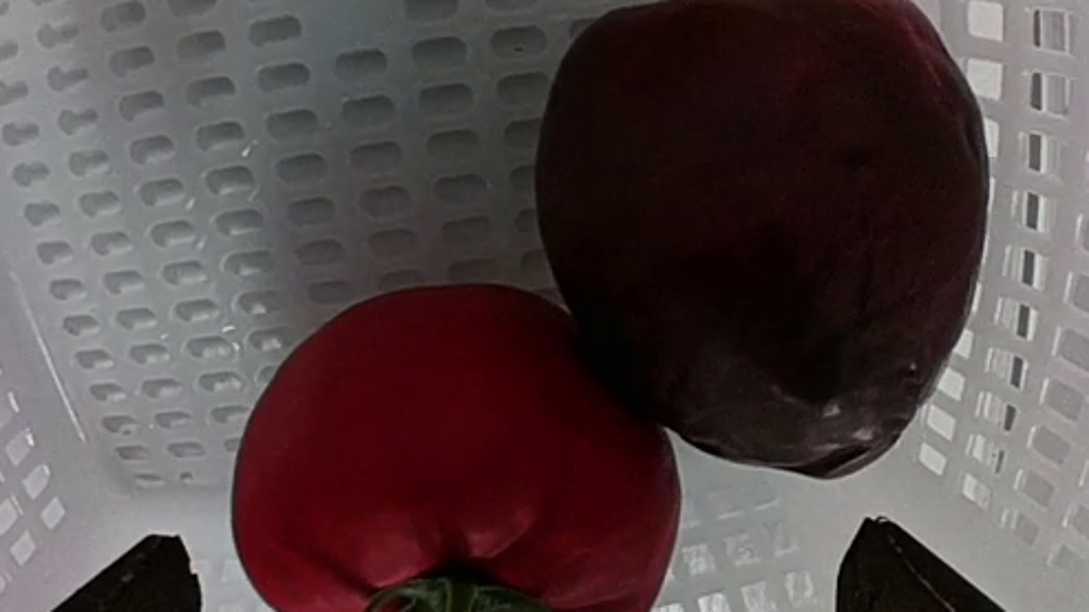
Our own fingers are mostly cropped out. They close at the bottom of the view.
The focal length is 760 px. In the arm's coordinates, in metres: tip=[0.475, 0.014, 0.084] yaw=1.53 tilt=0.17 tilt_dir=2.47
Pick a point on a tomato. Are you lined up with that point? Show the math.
Tomato: at (456, 478)
Where the gripper would land: (509, 540)
Offset right in the picture ≈ -0.007 m
Offset up in the picture ≈ 0.010 m
Picture right, in the arm's axes = (cos(yaw), sin(yaw)) = (cos(1.53), sin(1.53)) = (0.041, 0.999)
Picture up, in the arm's axes = (-sin(yaw), cos(yaw)) = (-0.999, 0.041)
Move = offset right · picture right + offset up · picture up = -0.007 · (0.041, 0.999) + 0.010 · (-0.999, 0.041) = (-0.010, -0.007) m
Target = tip + move = (0.475, 0.014) + (-0.010, -0.007) = (0.465, 0.007) m
Distance to move = √((-0.010)² + (-0.007)²) = 0.012 m
Lined up (within 0.02 m)? 0.012 < 0.02, so yes
